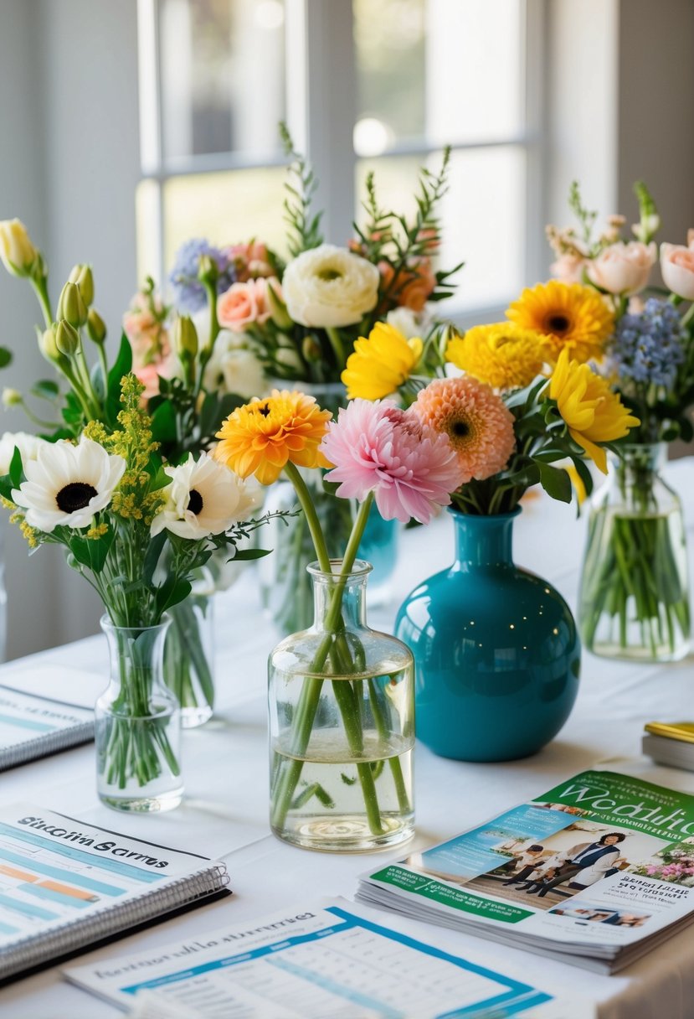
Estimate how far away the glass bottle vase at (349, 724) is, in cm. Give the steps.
Endpoints: (340, 561), (338, 851)
Actual span ≈ 17.6 cm
Apparent span = √((340 − 338)² + (851 − 561)²) = 290 px
Focal length ≈ 2150 px
Depth = focal length × actual span ÷ apparent span = 2150 × 17.6 ÷ 290 = 130.5 cm
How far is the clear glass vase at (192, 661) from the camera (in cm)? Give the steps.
Endpoints: (191, 592), (193, 728)
Actual span ≈ 9.5 cm
Apparent span = √((193 − 191)² + (728 − 592)²) = 136 px
Depth = focal length × actual span ÷ apparent span = 2150 × 9.5 ÷ 136 = 150.2 cm
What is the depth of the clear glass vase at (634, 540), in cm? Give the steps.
Endpoints: (634, 445), (634, 660)
Actual span ≈ 16.6 cm
Apparent span = 660 − 445 = 215 px
Depth = focal length × actual span ÷ apparent span = 2150 × 16.6 ÷ 215 = 166.0 cm
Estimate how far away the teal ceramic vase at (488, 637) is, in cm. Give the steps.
Endpoints: (491, 515), (491, 762)
Actual span ≈ 16.3 cm
Apparent span = 762 − 515 = 247 px
Depth = focal length × actual span ÷ apparent span = 2150 × 16.3 ÷ 247 = 141.9 cm
